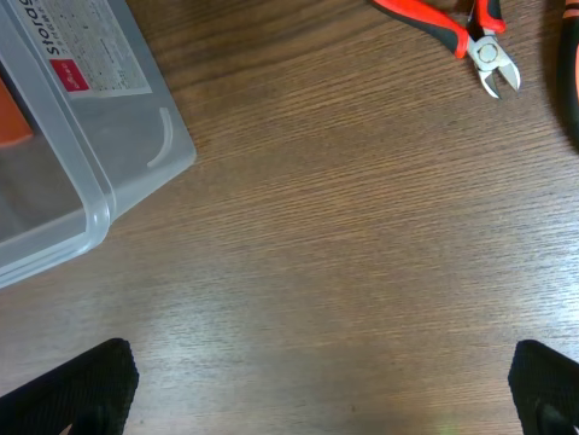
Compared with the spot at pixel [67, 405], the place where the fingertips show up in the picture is higher.
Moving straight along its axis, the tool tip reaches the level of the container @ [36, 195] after 7.0 inches.
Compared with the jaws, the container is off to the left.
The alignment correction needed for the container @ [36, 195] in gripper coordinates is 7.8 inches to the left and 1.1 inches down.
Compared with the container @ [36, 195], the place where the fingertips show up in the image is lower.
